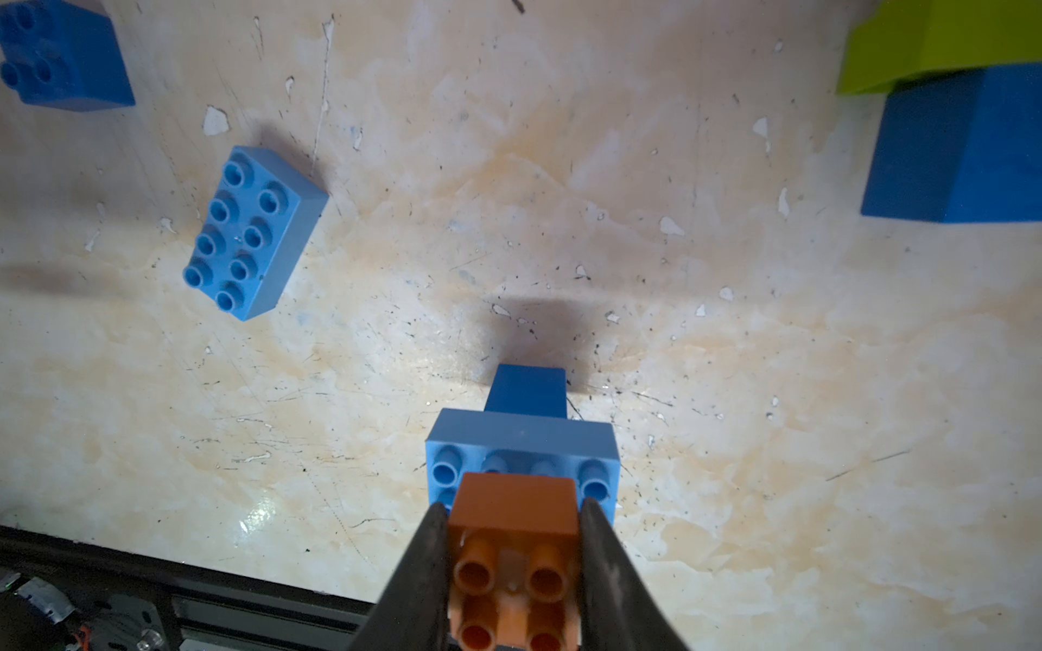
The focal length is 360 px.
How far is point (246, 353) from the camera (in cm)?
19.2
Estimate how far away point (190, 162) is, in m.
0.167
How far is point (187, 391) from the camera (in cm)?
20.5
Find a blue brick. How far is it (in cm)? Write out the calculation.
Position in the image: (265, 206)
Endpoints: (216, 303), (285, 162)
Apparent size = sqrt((285 - 216)^2 + (303 - 162)^2) = 157 px
Physical size: about 6.4 cm
Distance from the camera = focal length * physical size / apparent size = 360 * 6.4 / 157 = 14.7 cm
